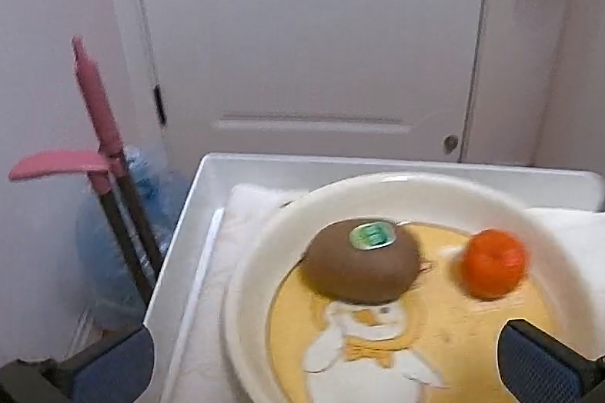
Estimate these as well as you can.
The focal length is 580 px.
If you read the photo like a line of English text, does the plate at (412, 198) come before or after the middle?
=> after
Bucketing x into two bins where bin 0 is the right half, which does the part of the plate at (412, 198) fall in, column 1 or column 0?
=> column 0
